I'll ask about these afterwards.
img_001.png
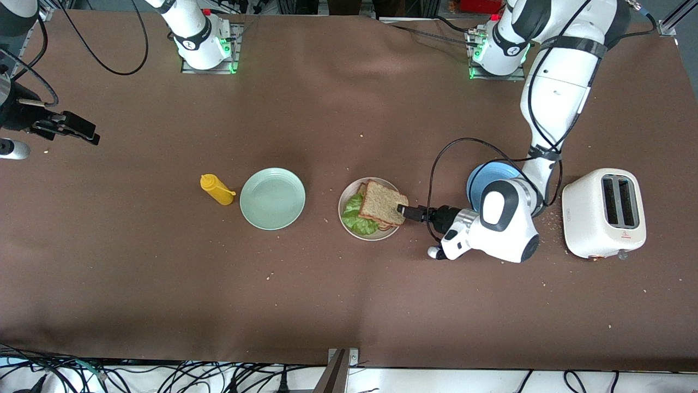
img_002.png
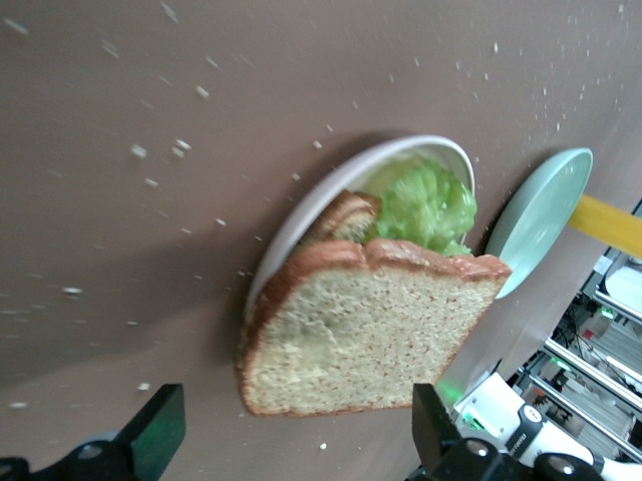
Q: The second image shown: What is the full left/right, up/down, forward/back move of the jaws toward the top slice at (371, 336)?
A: Right: 36 mm, up: 8 mm, forward: 48 mm.
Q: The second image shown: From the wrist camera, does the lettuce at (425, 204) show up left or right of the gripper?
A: Right.
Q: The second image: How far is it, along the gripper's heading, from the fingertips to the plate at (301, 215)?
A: Approx. 35 mm.
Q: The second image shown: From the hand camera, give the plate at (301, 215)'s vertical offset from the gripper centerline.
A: Up: 74 mm.
